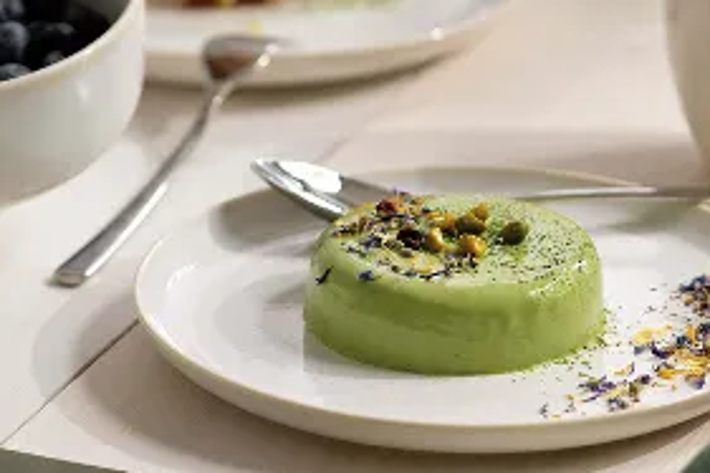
Prompt: Can you estimate how long the green matcha dessert @ 456,284 is? Reply in plain English.
Response: 3.4 inches or so.

